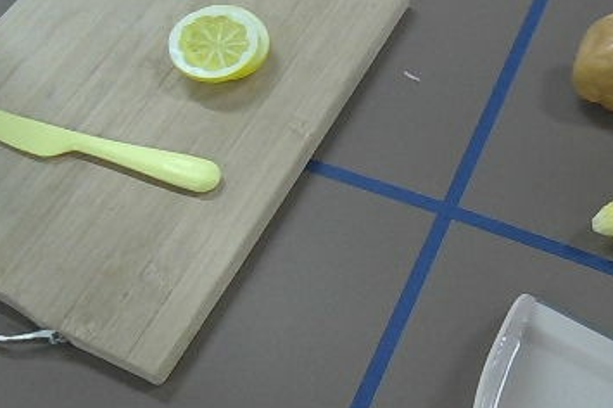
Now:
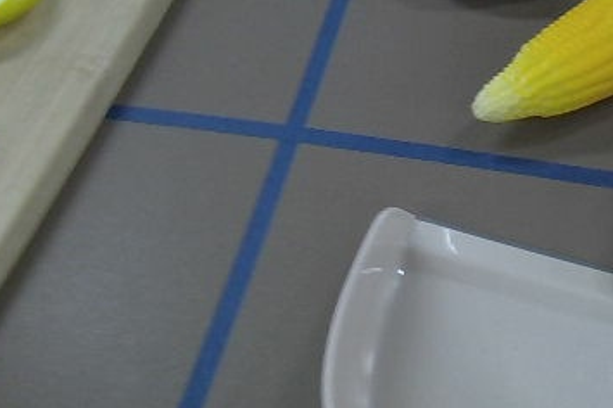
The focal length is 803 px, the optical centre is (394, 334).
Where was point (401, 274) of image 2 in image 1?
[520, 343]
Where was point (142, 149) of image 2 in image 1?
[332, 202]
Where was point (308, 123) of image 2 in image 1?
[460, 204]
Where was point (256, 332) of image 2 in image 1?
[407, 368]
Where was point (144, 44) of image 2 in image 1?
[340, 112]
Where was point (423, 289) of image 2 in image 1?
[535, 357]
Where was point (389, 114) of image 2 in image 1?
[525, 209]
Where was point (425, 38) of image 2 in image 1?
[561, 148]
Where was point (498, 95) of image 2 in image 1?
out of view
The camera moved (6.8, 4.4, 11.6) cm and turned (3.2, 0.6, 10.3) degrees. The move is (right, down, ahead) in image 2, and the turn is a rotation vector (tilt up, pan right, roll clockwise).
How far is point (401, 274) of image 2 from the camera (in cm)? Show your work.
Match in image 1: (520, 343)
Lens distortion: small
With the camera's turn undone = (520, 343) rotated by (-3.2, -0.6, -10.3) degrees = (515, 366)
Shift in x = 515 - 401 = 114 px
Pixels from centre = 515 - 394 = 121 px
Depth = (focal length * move right - pixels from centre * move ahead) / shift = (803 * 6.8 - 121 * 11.6) / 114 = (5460.4 - 1403.6) / 114 = 4056.8 / 114 = 35.6 cm
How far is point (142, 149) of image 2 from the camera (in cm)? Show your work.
Match in image 1: (332, 202)
Lens distortion: small
With the camera's turn undone = (332, 202) rotated by (-3.2, -0.6, -10.3) degrees = (306, 261)
Shift in x = 306 - 142 = 164 px
Pixels from centre = 306 - 394 = -88 px
Depth = (focal length * move right - pixels from centre * move ahead) / shift = (803 * 6.8 - (-88) * 11.6) / 164 = (5460.4 - (-1020.8)) / 164 = 6481.2 / 164 = 39.5 cm
